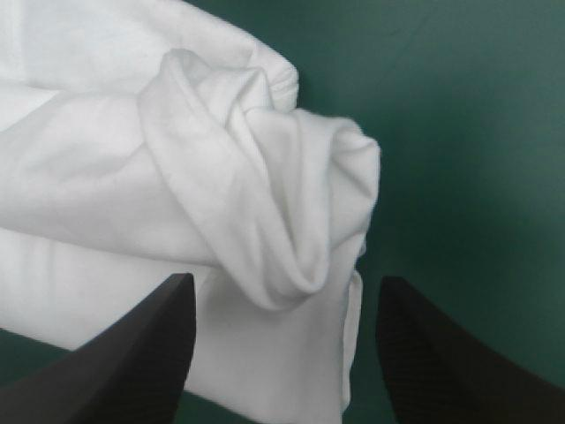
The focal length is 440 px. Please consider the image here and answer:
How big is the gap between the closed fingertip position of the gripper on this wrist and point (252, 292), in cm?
1.3

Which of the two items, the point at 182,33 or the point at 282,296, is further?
the point at 182,33

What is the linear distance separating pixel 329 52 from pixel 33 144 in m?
0.10

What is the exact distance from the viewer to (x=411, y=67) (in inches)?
5.66

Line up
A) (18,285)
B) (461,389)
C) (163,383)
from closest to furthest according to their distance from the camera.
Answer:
(461,389)
(163,383)
(18,285)

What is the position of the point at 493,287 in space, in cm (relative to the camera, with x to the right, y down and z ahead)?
(7.0, 3.2, 14.6)

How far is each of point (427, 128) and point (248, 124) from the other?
0.211 feet

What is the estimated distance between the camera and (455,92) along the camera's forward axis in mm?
140

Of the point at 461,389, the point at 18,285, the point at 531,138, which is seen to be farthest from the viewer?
the point at 18,285

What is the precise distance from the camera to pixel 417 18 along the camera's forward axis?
141mm

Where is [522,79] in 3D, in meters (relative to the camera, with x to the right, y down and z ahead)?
(0.073, -0.034, 0.134)

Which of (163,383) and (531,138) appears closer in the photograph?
(163,383)

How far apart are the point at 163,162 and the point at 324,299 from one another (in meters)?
0.06

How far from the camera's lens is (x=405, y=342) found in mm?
98

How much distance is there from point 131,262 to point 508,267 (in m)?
0.13

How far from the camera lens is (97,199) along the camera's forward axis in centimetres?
12.7

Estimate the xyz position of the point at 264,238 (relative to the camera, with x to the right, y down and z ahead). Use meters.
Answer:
(-0.004, 0.012, 0.113)

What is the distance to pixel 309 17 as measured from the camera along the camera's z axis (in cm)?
15.2

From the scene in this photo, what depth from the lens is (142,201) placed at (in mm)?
124

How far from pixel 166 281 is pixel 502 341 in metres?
0.11

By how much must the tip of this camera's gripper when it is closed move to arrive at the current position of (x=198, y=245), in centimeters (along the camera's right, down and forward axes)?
(-2.5, -1.7, 0.2)

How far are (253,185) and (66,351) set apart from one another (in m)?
0.16

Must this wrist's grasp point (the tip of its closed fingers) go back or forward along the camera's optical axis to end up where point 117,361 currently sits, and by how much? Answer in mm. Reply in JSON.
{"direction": "back", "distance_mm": 46}

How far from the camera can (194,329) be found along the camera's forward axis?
0.12 m

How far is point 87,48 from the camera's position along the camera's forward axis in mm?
179

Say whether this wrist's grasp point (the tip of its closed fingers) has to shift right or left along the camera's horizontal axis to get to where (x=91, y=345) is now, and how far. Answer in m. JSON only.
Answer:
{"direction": "left", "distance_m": 0.037}

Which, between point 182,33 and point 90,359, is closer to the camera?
point 90,359
